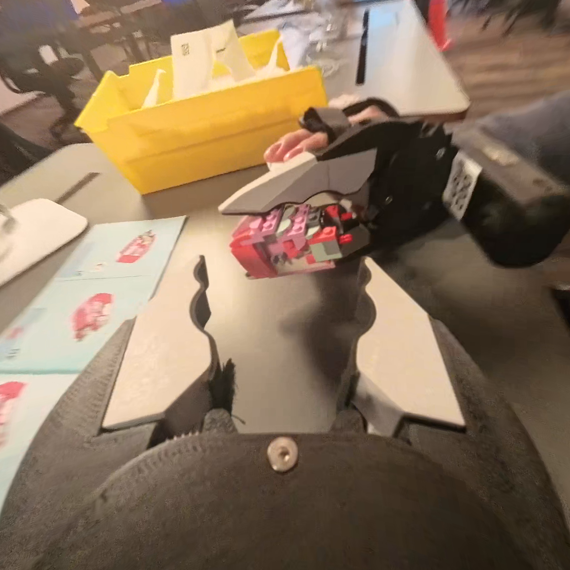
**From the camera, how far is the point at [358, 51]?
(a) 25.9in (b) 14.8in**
(a)

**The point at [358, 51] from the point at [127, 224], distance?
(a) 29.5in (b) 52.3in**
(a)

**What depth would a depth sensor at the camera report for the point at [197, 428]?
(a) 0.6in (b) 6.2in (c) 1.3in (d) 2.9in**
(d)

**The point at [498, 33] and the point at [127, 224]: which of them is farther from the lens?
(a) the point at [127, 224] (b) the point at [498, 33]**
(b)

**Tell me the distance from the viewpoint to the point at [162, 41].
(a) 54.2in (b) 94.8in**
(b)

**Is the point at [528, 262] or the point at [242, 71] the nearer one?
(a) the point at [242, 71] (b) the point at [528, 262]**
(b)

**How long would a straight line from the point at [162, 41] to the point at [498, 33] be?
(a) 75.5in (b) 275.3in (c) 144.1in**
(c)

